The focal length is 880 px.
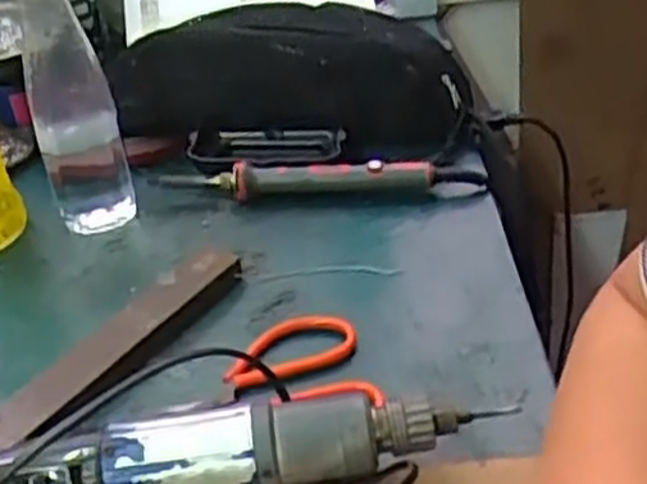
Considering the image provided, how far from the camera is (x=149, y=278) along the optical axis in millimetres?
571

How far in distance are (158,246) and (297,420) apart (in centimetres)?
22.8

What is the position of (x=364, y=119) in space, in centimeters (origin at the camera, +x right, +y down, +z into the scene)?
(2.9, -8.7, 62.4)

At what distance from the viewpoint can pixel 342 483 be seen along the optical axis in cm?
40.5

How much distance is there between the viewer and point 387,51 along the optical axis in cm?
62.1

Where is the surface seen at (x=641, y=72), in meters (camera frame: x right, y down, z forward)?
(0.296, -0.158, 0.827)

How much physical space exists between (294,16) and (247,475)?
341mm

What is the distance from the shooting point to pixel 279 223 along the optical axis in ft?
1.912

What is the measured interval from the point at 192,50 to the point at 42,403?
261 millimetres

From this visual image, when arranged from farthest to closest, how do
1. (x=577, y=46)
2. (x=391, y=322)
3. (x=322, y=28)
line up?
(x=577, y=46)
(x=322, y=28)
(x=391, y=322)

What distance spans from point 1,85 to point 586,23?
498 mm

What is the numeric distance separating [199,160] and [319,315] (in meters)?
0.165

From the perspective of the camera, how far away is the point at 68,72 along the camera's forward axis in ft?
1.765

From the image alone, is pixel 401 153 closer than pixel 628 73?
Yes

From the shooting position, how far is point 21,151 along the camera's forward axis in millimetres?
667

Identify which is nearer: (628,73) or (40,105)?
(40,105)

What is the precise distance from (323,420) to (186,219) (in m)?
0.245

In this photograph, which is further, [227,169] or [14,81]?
[14,81]

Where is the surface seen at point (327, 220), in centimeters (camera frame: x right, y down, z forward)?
(0.2, -1.4, 57.9)

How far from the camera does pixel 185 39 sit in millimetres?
587

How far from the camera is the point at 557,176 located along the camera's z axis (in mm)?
896

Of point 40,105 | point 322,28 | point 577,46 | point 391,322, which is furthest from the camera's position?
point 577,46

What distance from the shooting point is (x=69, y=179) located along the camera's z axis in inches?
24.35
